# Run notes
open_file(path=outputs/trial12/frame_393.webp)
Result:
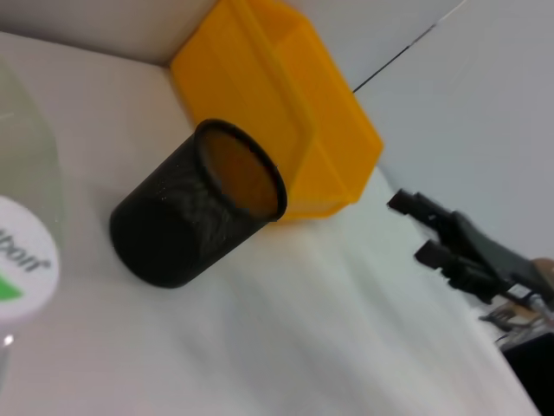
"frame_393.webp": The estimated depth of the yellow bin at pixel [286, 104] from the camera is nineteen inches.
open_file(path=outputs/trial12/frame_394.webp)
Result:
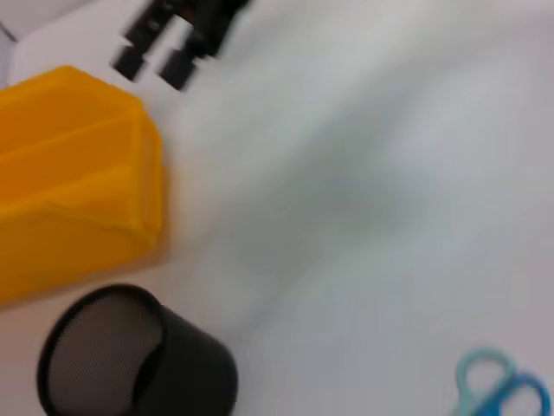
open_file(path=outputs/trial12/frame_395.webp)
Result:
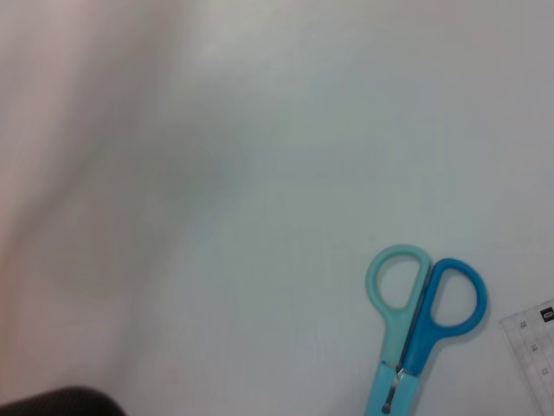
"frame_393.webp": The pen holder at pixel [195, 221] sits fourteen inches from the camera.
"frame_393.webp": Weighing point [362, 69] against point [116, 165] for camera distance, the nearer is point [116, 165].
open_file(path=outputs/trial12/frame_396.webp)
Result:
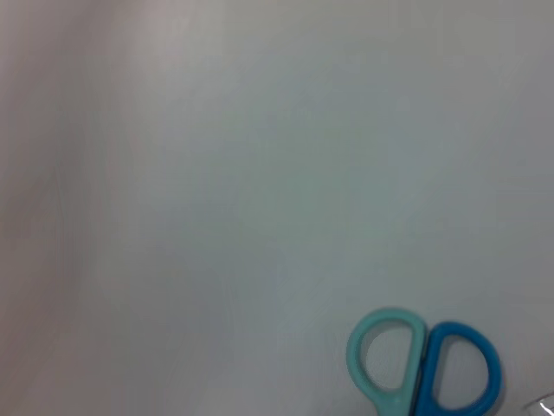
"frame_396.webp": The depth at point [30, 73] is ten inches.
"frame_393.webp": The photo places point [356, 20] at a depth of twenty-seven inches.
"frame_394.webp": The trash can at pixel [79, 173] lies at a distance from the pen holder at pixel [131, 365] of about nine inches.
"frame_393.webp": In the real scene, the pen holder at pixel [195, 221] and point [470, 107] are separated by twenty-four inches, point to point.
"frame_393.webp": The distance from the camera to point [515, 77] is thirty-one inches.
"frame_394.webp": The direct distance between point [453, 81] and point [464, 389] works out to eleven inches.
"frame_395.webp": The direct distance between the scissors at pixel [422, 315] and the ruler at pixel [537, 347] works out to two inches.
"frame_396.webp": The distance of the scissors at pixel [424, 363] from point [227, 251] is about four inches.
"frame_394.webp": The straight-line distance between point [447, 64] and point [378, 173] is six inches.
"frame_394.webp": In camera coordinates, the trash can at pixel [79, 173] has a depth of twenty-one inches.
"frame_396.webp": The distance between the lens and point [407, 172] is eight inches.
